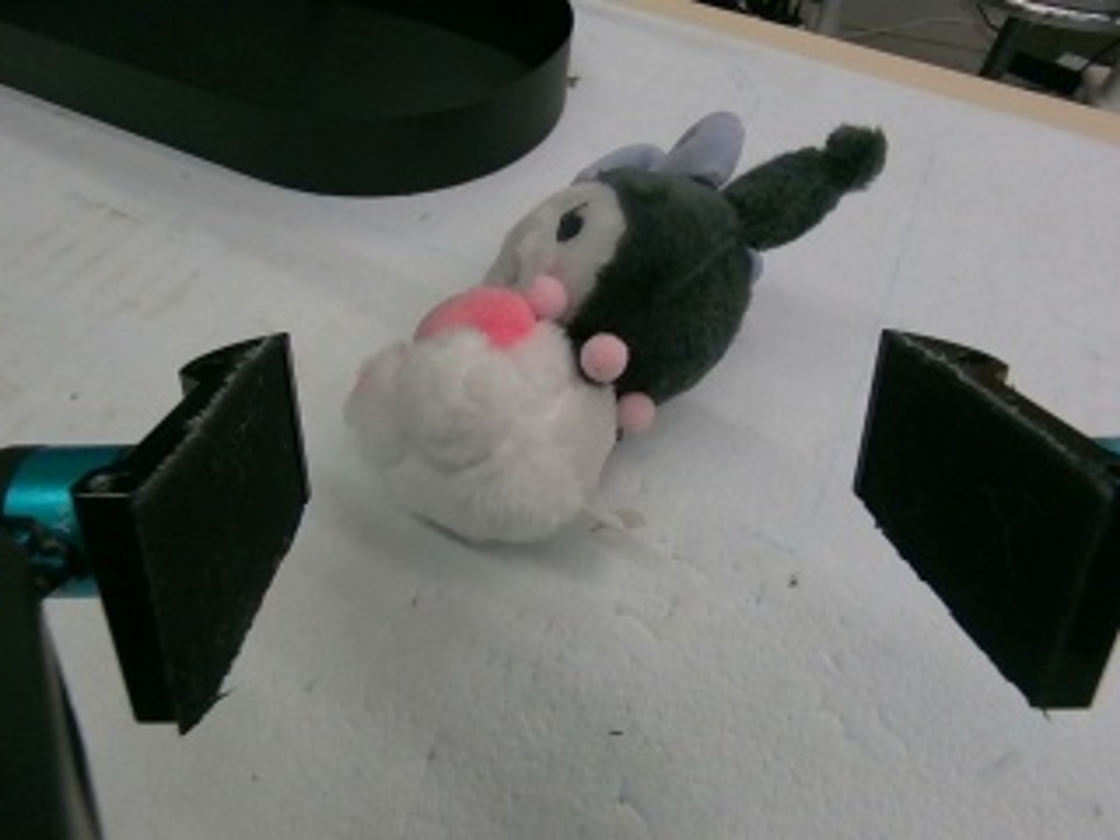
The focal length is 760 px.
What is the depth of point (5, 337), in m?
0.215
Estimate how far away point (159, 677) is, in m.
0.074
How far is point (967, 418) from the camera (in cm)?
8.7
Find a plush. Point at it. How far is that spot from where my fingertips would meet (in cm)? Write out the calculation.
Where the fingertips would meet: pixel (580, 463), depth ≈ 11.2 cm
Plush: pixel (540, 365), depth ≈ 15.4 cm
Forward = object depth − fingertip depth = 15.4 − 11.2 = 4.2 cm
Right of the fingertips ≈ -0.5 cm
Down from the fingertips ≈ -1.7 cm
Straight-line distance = √(forward² + right² + down²) = √(4.2² + (-0.5)² + (-1.7)²) = 4.6 cm
